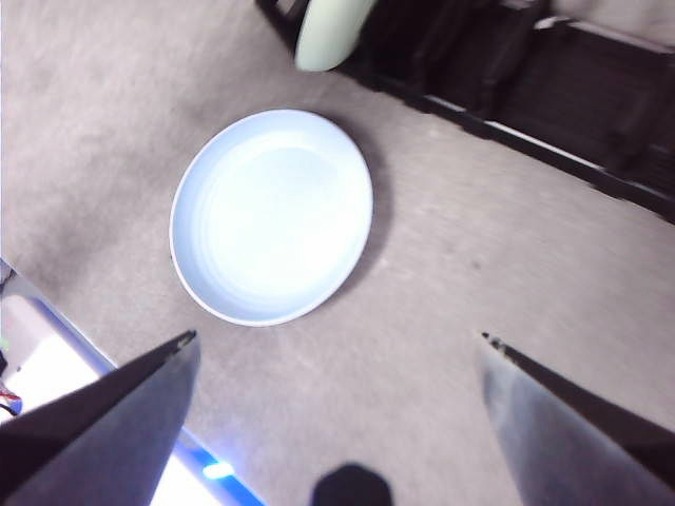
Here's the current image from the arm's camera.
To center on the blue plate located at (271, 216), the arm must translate left.
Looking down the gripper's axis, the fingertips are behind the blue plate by 30.9 cm.
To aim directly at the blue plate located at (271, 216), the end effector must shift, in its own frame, down.
